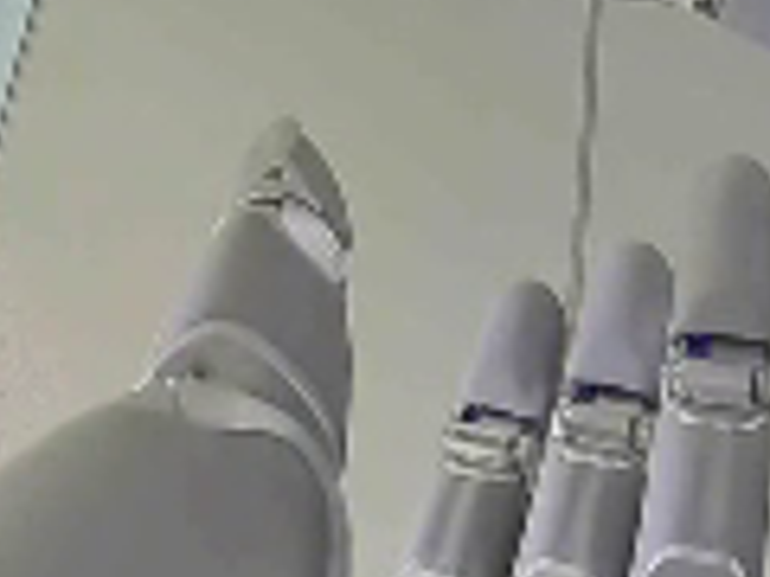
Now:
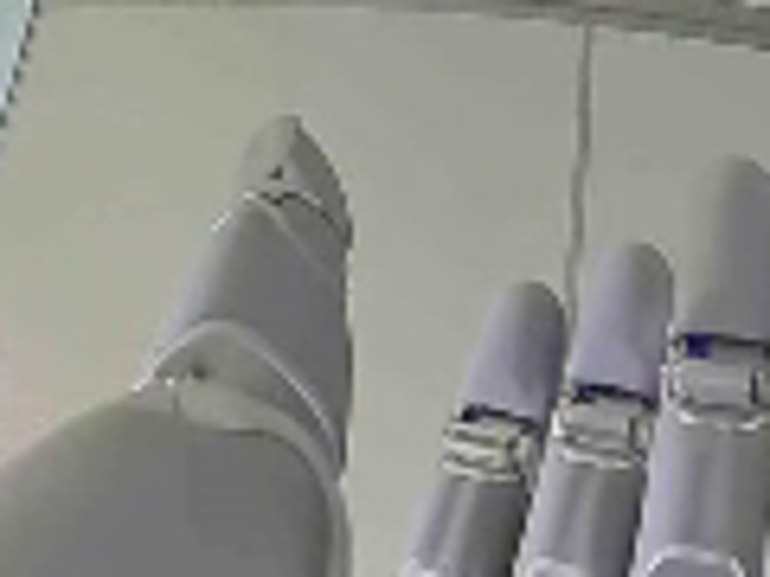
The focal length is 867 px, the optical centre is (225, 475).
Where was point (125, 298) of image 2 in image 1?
[133, 264]
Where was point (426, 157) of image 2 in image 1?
[432, 124]
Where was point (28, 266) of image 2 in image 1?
[37, 233]
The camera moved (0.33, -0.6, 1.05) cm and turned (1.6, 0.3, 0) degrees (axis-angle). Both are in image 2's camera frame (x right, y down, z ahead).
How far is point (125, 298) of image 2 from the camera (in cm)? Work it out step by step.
Same point in image 1: (133, 264)
Lens distortion: too large to triangulate
Estimated depth ≈ 112.0 cm
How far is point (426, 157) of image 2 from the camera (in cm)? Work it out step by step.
Same point in image 1: (432, 124)
Lens distortion: too large to triangulate
Estimated depth ≈ 100.8 cm
